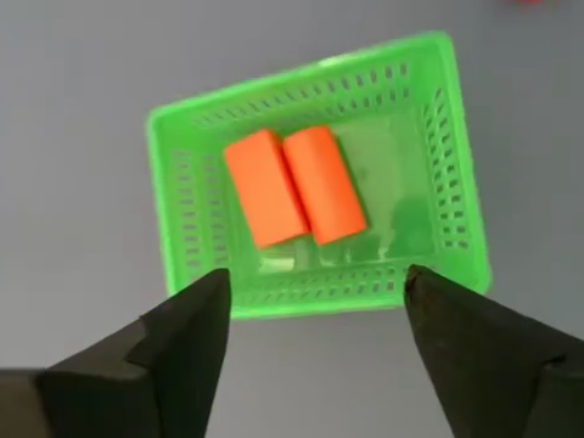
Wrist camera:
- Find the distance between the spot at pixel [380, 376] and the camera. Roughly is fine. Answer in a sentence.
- It's roughly 23 centimeters from the lens.
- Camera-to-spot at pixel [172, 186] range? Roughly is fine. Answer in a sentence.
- The depth is 21 centimeters.
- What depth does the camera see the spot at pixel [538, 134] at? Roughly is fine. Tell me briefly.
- Close to 21 centimeters.
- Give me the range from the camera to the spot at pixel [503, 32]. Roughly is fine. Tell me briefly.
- 21 centimeters from the camera.
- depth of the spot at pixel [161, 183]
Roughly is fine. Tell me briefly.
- 21 centimeters.
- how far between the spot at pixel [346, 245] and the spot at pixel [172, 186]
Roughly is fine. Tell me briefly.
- About 10 centimeters apart.
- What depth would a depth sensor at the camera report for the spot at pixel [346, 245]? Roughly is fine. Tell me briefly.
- Roughly 23 centimeters.
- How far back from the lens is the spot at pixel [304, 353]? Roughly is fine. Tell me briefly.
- Roughly 24 centimeters from the viewpoint.
